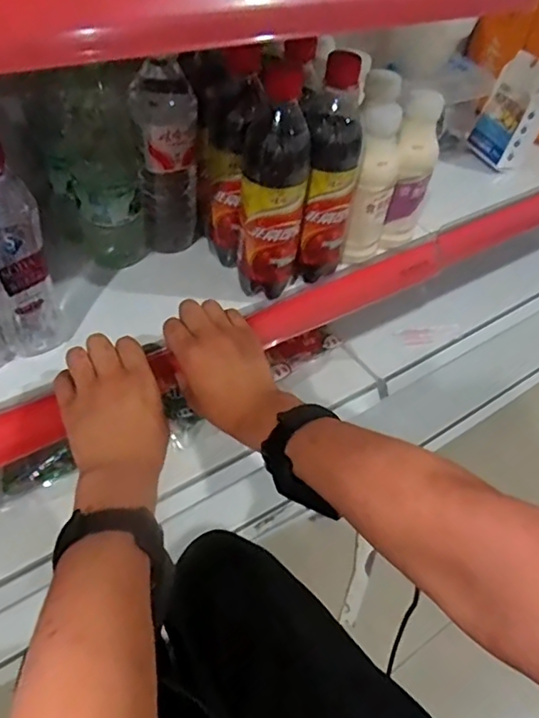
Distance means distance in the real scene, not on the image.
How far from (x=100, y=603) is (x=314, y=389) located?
0.632 metres

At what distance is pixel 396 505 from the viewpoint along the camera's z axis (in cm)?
31.1

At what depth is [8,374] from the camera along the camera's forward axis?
1.641 ft

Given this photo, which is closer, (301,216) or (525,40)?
(301,216)

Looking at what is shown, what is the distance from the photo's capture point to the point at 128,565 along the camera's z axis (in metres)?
0.330

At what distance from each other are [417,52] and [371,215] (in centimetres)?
30.0

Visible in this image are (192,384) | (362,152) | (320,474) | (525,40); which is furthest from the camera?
(525,40)

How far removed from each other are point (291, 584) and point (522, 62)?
749 millimetres

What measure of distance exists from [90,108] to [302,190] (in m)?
0.200

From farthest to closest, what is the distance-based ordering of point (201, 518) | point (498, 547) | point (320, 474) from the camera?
point (201, 518), point (320, 474), point (498, 547)

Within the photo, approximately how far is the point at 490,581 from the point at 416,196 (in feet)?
1.533

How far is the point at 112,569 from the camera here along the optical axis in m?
0.314

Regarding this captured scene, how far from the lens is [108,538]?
33.2 centimetres

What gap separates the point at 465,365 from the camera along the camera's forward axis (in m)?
1.513

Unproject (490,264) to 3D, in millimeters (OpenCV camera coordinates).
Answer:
(582, -248, 1450)

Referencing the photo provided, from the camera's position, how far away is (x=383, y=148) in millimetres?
554

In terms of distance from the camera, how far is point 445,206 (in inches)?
34.80

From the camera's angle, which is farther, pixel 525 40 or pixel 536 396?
pixel 536 396

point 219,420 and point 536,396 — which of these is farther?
point 536,396

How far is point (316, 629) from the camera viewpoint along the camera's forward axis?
516 millimetres

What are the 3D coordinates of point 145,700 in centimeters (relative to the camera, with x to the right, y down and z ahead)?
(-5.8, 15.8, 25.5)

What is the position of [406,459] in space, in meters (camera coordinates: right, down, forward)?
(0.082, 0.060, 0.330)

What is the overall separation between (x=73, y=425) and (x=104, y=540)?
139 millimetres
